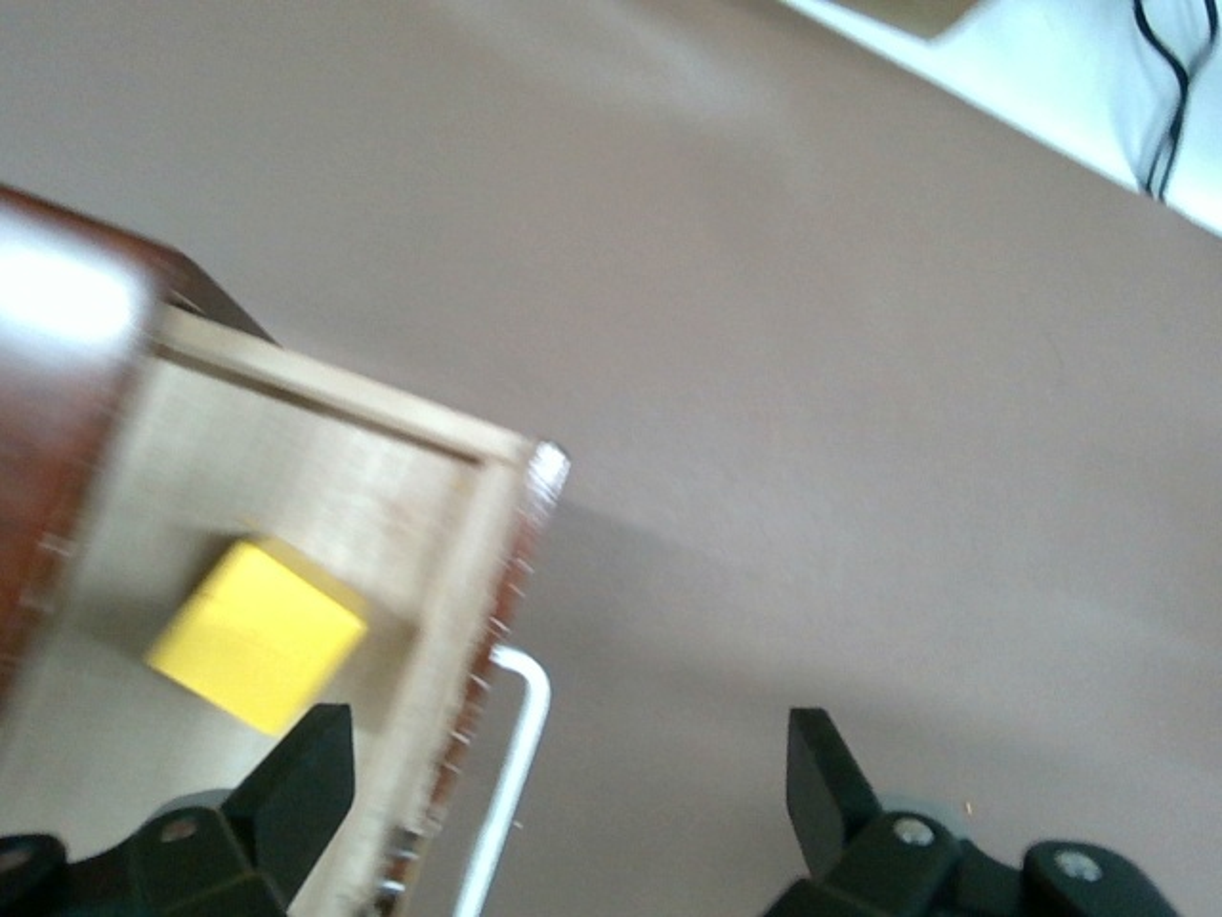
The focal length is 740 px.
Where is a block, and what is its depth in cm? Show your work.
Pixel: (270, 629)
Edge pixels: (199, 587), (325, 683)
Size in pixels = sqrt((325 - 199)^2 + (683 - 587)^2) = 158 px
Physical size: about 5.5 cm
Depth = focal length * physical size / size in pixels = 740 * 5.5 / 158 = 25.8 cm
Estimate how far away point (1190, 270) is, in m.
0.581
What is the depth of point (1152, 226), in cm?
57.3
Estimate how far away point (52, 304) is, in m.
0.201
